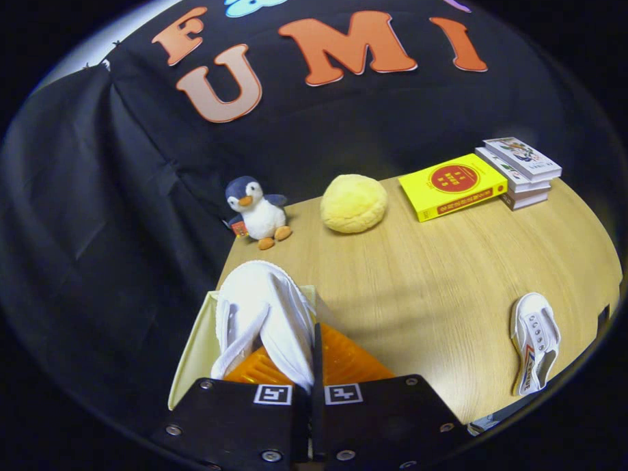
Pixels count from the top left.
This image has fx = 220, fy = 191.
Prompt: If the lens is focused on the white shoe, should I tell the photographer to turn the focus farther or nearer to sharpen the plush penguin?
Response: farther

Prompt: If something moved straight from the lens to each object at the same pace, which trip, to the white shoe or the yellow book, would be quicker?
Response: the white shoe

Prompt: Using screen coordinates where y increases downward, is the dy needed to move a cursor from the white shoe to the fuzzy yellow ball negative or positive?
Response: negative

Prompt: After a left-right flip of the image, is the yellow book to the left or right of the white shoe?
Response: left

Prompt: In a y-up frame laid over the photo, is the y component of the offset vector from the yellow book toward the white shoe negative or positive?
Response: negative

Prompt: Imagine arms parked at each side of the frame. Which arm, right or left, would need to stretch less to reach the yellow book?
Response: right

